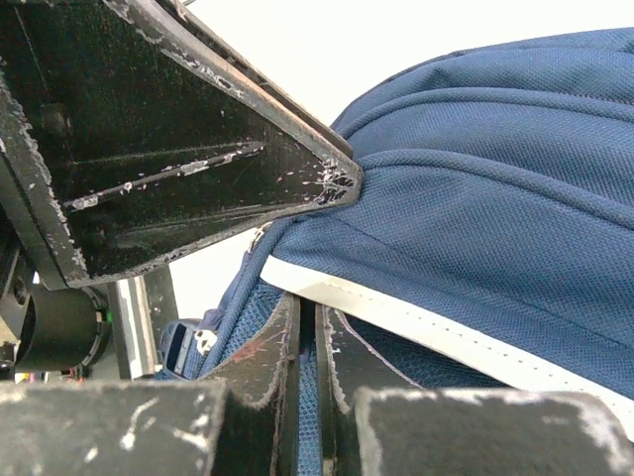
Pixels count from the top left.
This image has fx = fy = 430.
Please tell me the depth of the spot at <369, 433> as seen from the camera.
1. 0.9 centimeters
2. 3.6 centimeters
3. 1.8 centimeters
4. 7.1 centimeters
2
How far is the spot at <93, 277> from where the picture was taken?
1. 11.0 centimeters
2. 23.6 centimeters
1
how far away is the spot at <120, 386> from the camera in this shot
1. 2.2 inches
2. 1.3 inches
2
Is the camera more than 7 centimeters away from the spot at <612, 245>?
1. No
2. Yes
2
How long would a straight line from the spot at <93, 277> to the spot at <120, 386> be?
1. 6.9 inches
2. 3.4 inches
2
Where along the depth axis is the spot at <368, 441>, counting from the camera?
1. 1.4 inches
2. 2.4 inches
1
